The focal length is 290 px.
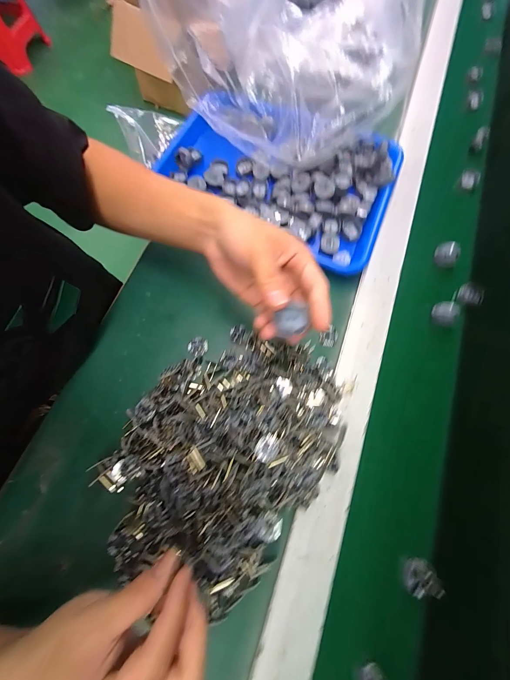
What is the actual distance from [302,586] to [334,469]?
11.2 centimetres

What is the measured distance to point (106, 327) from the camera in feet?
1.191

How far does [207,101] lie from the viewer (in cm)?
45.6

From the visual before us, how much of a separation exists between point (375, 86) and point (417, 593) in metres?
0.551

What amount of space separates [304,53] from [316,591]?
2.183 ft

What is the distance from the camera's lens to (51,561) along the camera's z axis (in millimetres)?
278

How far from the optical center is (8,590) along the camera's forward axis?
26.4 cm

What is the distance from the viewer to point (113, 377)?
1.133 ft

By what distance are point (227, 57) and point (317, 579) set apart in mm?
649

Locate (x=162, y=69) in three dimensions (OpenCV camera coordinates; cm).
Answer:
(-39.3, -114.8, 121.4)

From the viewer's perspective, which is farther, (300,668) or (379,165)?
(379,165)

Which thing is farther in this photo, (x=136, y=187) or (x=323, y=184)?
(x=323, y=184)

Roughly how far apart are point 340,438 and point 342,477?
4.2cm

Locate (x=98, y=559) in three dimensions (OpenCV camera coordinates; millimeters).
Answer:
(-153, 213, 278)

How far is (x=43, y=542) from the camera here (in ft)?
0.934

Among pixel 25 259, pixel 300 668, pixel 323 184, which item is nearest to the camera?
pixel 300 668

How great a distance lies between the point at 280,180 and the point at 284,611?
0.518m

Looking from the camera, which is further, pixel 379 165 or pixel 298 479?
pixel 379 165

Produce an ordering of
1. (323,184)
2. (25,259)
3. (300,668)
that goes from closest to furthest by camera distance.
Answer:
1. (300,668)
2. (25,259)
3. (323,184)

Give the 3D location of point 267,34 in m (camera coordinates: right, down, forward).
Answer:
(0.017, -0.412, 0.385)

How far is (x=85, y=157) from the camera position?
0.292m

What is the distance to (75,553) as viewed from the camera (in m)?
0.281

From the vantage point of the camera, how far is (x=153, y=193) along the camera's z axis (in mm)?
295
